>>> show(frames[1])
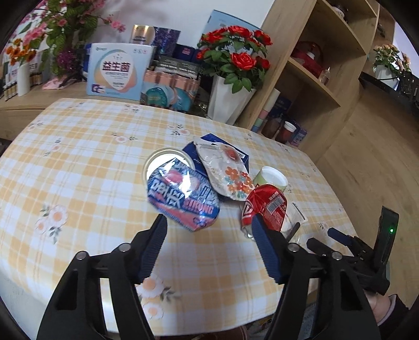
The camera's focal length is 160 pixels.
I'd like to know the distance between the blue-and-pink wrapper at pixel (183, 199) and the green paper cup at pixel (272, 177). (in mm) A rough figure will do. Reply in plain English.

roughly 201 mm

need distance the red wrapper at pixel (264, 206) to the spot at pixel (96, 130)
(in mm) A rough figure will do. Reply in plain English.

Roughly 419 mm in a straight line.

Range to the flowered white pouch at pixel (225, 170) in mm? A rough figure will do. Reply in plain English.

Close to 298 mm.

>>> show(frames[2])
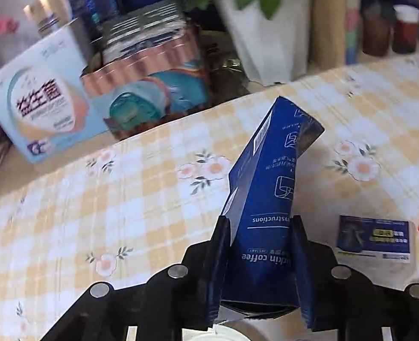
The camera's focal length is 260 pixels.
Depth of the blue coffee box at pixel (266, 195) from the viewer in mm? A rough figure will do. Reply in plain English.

The camera is 133 mm from the blue coffee box at pixel (266, 195).

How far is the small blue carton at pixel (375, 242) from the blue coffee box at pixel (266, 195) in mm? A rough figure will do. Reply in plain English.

The distance is about 121 mm.

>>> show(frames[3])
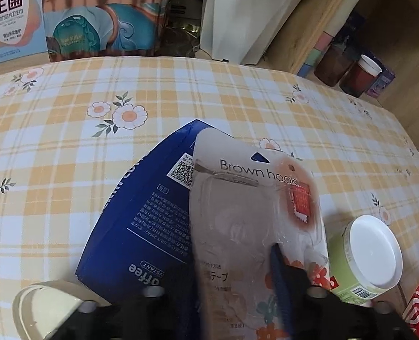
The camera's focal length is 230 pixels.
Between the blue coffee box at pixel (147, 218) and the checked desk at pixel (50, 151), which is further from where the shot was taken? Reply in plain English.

The checked desk, by depth.

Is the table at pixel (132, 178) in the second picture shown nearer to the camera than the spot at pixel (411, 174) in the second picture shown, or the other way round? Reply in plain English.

The nearer one is the spot at pixel (411, 174) in the second picture shown.

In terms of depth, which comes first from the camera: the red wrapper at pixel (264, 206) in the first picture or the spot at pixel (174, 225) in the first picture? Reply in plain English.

Pretty sure it's the spot at pixel (174, 225) in the first picture.

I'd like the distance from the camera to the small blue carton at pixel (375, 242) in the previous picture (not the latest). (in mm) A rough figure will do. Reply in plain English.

Looks like 176 mm.

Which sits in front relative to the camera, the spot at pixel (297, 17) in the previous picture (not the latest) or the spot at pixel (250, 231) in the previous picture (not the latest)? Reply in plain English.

The spot at pixel (250, 231) in the previous picture (not the latest) is closer to the camera.

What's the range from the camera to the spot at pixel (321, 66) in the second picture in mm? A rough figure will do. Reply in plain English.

452 mm from the camera.

